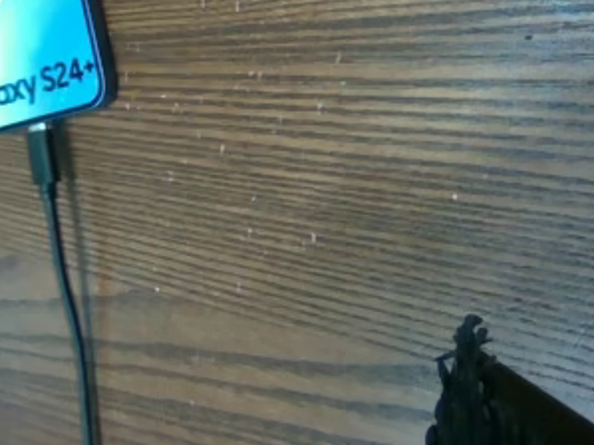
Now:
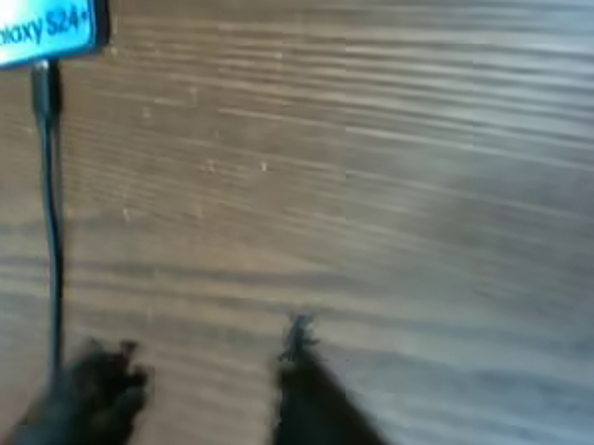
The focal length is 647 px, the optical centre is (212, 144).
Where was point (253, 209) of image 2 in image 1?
[303, 286]
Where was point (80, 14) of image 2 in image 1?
[84, 66]
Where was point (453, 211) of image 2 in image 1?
[561, 291]
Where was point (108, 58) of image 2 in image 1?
[120, 113]
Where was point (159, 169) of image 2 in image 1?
[190, 239]
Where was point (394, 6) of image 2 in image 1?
[461, 37]
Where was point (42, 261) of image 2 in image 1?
[70, 340]
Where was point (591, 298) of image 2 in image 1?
out of view
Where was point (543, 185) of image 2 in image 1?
out of view
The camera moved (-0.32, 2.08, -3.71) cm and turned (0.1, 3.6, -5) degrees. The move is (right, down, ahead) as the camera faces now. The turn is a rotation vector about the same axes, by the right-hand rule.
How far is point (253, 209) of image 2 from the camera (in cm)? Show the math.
Match in image 1: (303, 286)
Lens distortion: small
Without the rotation = (303, 286) rotated by (-0.1, -3.6, 5) degrees = (249, 292)
Parallax in y = 292 − 209 = 83 px
Pixels from centre = 292 − 144 = 148 px
Depth = (focal length × move down − pixels from centre × move ahead) ÷ parallax = (647 × 2.08 − 148 × (-3.71)) ÷ 83 = (1345.76 − (-549.08)) ÷ 83 = 1894.84 ÷ 83 = 22.8 cm
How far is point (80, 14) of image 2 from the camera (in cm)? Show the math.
Match in image 1: (84, 66)
Lens distortion: small
Without the rotation = (84, 66) rotated by (-0.1, -3.6, 5) degrees = (49, 53)
Parallax in y = 53 − 14 = 39 px
Pixels from centre = 53 − 144 = -91 px
Depth = (focal length × move down − pixels from centre × move ahead) ÷ parallax = (647 × 2.08 − (-91) × (-3.71)) ÷ 39 = (1345.76 − 337.61) ÷ 39 = 1008.15 ÷ 39 = 25.8 cm
